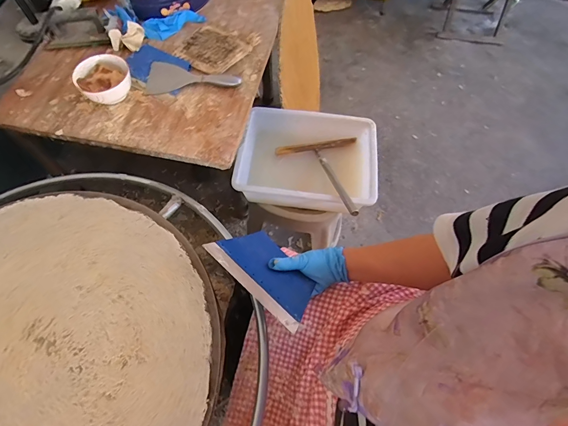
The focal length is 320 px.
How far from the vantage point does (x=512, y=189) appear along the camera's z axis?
1278mm

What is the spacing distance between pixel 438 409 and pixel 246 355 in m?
0.466

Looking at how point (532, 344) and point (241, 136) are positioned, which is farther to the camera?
point (241, 136)

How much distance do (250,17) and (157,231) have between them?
674mm

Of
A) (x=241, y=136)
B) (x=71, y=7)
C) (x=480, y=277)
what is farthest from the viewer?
(x=71, y=7)

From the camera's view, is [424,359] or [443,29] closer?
[424,359]

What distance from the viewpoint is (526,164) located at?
136.1 centimetres

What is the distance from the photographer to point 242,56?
820 mm

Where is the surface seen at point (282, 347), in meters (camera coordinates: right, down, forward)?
(-0.005, 0.254, 0.609)

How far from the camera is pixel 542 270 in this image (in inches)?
7.31

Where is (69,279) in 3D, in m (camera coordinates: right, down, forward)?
(-0.358, 0.111, 0.530)

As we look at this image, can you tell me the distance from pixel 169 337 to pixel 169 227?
0.187 metres

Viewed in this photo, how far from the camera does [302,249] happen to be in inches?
47.10

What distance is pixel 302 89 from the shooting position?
3.898ft

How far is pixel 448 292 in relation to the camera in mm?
246

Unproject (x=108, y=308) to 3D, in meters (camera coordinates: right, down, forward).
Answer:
(-0.281, 0.153, 0.511)

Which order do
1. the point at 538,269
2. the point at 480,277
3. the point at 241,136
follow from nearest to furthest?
the point at 538,269 → the point at 480,277 → the point at 241,136

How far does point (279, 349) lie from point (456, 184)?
1.074 meters

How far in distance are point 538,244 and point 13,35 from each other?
122.4 cm

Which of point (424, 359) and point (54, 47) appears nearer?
point (424, 359)

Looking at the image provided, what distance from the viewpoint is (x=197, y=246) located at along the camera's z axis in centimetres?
119.7

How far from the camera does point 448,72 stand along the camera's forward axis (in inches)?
63.60

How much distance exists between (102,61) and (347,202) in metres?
0.639
